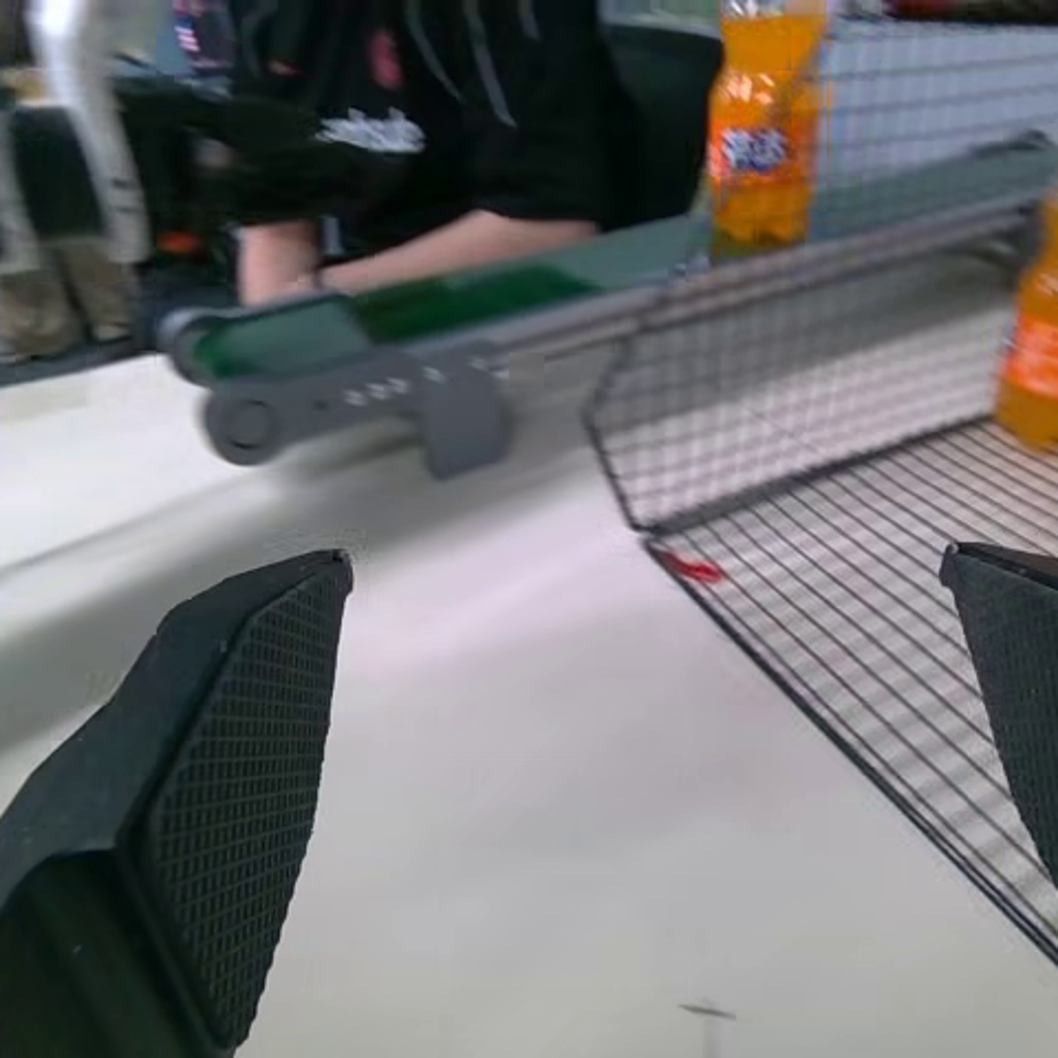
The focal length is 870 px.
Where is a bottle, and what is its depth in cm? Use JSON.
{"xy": [768, 122], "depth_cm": 47.9}
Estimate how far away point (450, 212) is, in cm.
85.2
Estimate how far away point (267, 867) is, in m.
0.074
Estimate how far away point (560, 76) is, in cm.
81.1
